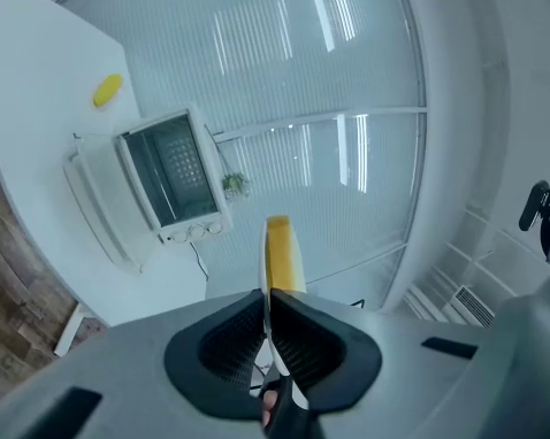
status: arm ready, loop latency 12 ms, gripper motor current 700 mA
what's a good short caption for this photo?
gripper near an open toaster oven
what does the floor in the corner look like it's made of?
it looks like brown wood, or something with a wood-look finish.
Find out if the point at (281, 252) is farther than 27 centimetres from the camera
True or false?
False
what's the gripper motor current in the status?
700 mA
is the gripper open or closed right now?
it looks closed, or nearly so, around something yellow and white.
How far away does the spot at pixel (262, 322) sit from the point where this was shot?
10.3 centimetres
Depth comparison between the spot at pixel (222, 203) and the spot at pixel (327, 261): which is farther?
The spot at pixel (327, 261)
